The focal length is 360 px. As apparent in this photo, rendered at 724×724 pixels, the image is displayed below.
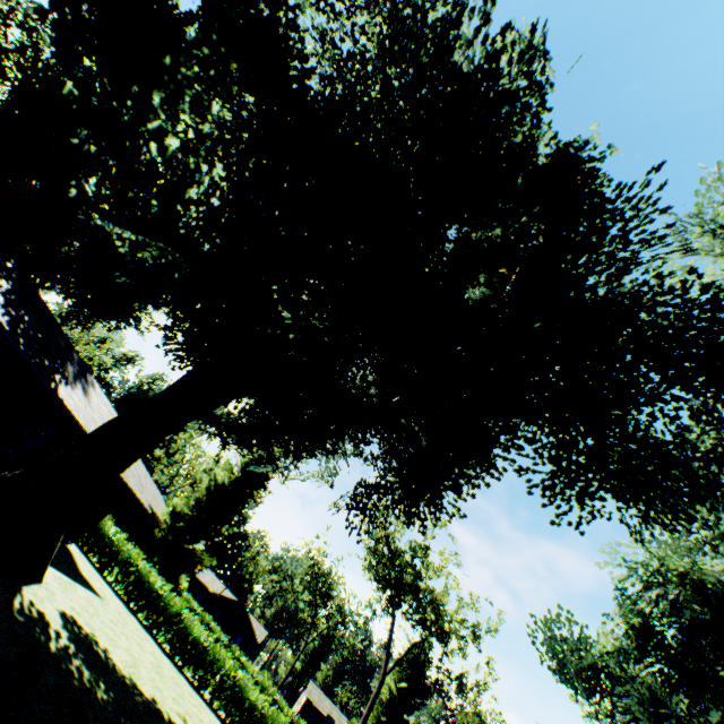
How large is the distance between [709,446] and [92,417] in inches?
1083

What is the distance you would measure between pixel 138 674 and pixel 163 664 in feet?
18.4

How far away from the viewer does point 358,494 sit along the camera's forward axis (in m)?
19.7

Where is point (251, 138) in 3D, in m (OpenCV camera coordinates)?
(-2.63, -5.33, 8.64)

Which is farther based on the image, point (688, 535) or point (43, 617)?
point (688, 535)

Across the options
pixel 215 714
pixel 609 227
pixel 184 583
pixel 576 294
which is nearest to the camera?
pixel 609 227

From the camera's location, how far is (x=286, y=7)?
12859 mm

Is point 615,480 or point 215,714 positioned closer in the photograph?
point 615,480

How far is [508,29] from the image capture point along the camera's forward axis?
12.6m

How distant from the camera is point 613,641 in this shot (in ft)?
66.1

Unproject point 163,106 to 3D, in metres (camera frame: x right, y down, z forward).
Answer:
(-5.51, -7.08, 10.05)

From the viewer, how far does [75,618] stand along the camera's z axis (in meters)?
11.3

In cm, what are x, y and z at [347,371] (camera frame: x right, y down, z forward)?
(-81, 55, 2064)

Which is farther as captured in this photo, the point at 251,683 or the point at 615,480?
the point at 251,683

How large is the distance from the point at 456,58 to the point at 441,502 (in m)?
17.4

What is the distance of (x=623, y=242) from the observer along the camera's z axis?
1373 cm

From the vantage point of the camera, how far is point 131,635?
1585 centimetres

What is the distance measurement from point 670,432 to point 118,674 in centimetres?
2156

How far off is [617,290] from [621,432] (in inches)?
238

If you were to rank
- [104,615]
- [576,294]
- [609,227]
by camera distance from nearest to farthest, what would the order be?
1. [609,227]
2. [576,294]
3. [104,615]

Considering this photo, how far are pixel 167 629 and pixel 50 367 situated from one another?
16.0 m

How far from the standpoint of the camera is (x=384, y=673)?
103 feet

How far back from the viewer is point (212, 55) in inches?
430
